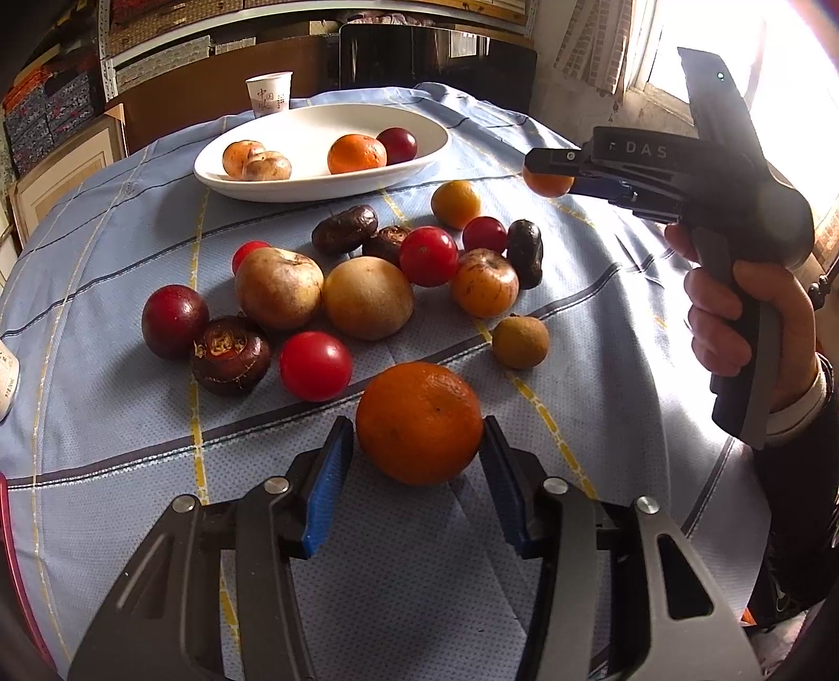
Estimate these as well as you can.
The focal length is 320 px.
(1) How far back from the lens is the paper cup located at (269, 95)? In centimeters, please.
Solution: 32.8
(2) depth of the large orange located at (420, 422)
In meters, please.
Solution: 0.101
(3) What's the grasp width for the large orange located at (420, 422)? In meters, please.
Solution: 0.045
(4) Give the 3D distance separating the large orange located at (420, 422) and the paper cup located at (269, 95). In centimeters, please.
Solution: 50.0
